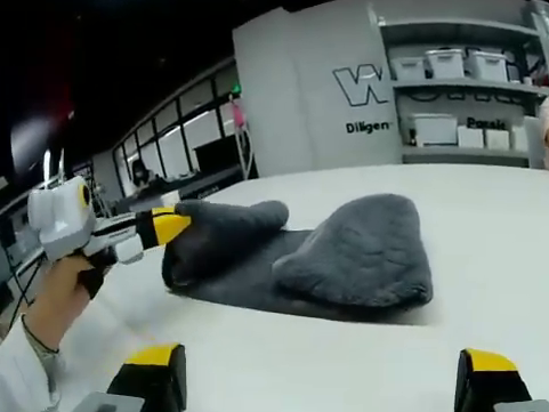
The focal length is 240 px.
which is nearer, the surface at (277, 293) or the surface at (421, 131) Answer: surface at (277, 293)
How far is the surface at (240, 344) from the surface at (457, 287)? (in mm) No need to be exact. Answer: 209
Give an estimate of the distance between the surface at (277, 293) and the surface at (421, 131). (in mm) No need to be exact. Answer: 2077
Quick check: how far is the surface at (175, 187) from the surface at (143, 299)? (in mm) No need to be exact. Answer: 2282
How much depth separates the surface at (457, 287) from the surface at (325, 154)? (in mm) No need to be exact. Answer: 2466
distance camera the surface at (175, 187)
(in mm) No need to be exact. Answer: 2393
